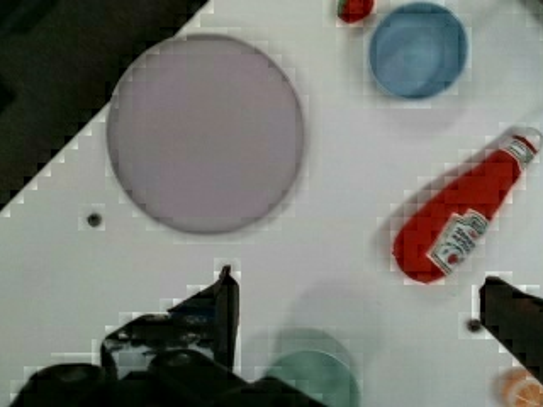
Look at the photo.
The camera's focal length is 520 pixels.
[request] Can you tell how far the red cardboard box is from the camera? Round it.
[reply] There isn't a red cardboard box in this view.
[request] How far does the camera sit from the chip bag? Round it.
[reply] I'd need a view that shows the chip bag, and this one doesn't.
